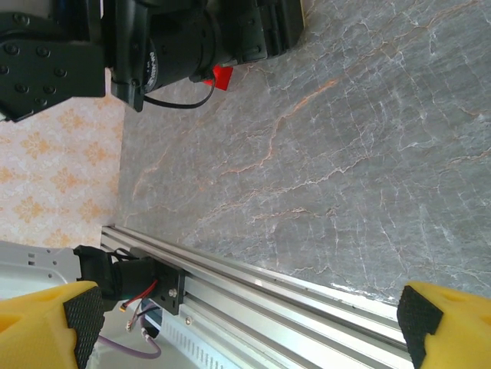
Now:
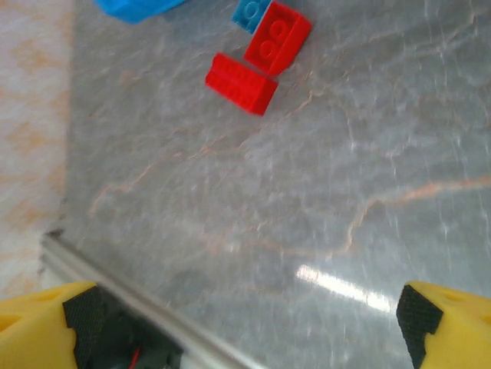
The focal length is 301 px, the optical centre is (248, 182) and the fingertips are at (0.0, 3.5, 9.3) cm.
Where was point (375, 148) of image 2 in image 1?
[279, 87]
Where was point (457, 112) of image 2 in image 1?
[312, 52]
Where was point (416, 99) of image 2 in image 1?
[294, 52]
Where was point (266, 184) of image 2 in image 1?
[229, 130]
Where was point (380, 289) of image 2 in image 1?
[286, 173]
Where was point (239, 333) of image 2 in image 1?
[217, 240]
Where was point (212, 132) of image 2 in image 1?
[201, 110]
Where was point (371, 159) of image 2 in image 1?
[277, 94]
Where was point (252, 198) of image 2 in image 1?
[222, 143]
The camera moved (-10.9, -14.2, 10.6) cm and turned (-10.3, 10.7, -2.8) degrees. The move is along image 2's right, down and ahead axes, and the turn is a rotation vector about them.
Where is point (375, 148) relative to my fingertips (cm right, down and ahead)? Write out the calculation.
Match in image 1: (279, 87)
Lens distortion: small
Corrected for the turn = (279, 87) rotated by (10.3, -10.7, 2.8) degrees = (229, 24)
Shift in x = 229 - 375 = -146 px
Pixels from centre = 229 - 248 = -19 px
Depth = (focal length * move right - pixels from centre * move ahead) / shift = (301 * (-10.9) - (-19) * 10.6) / (-146) = (-3280.9 - (-201.4)) / (-146) = -3079.5 / (-146) = 21.1 cm
Right of the camera = (x - centre x) * depth / focal length = (375 - 248) * 21.1 / 301 = 8.9 cm
Down from the camera = (y - centre y) * depth / focal length = (148 - 182) * 21.1 / 301 = -2.4 cm
From the fingertips = (right, down, depth) - fingertips = (8.9, -2.4, 21.1) - (0.0, 3.5, 9.3) = (8.9, -5.9, 11.8) cm
Is that point where the fingertips would close? no
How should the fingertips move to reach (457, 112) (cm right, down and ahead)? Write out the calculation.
Match in image 1: (312, 52)
Lens distortion: small
Corrected for the turn = (312, 52) rotated by (10.3, -10.7, 2.8) degrees = (266, -12)
Shift in x = 266 - 457 = -191 px
Pixels from centre = 266 - 248 = 18 px
Depth = (focal length * move right - pixels from centre * move ahead) / shift = (301 * (-10.9) - 18 * 10.6) / (-191) = (-3280.9 - 190.8) / (-191) = -3471.7 / (-191) = 18.2 cm
Right of the camera: about 12.8 cm
Down from the camera: about -4.2 cm
From the fingertips = (right, down, depth) - fingertips = (12.8, -4.2, 18.2) - (0.0, 3.5, 9.3) = (12.8, -7.7, 8.9) cm
Is that point where the fingertips would close? no
